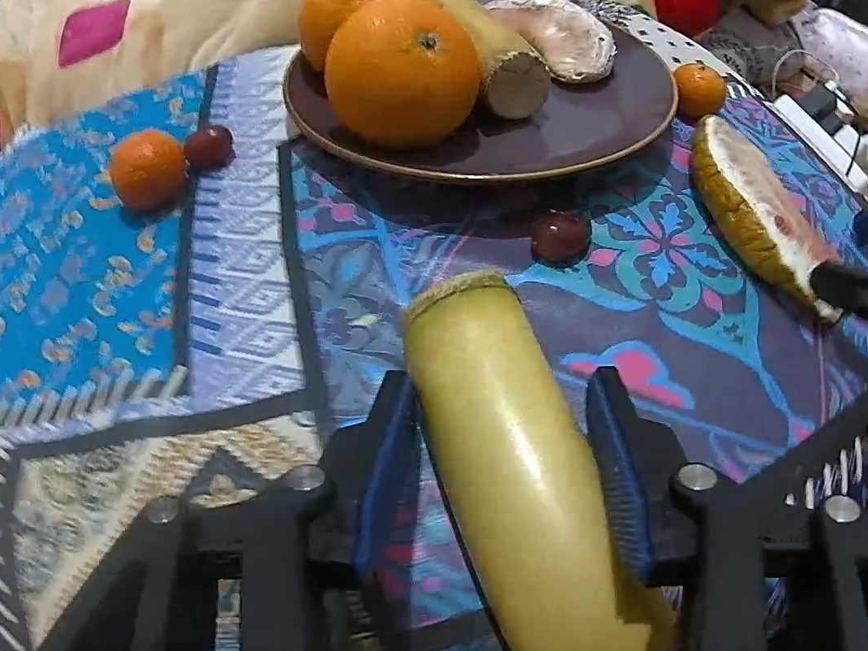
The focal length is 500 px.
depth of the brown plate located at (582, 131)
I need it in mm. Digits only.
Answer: 219
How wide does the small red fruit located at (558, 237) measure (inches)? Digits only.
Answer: 0.9
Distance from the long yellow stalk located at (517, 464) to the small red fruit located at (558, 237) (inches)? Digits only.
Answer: 3.6
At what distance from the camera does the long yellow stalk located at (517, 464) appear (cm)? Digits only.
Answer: 9.7
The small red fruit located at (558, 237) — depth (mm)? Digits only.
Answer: 172
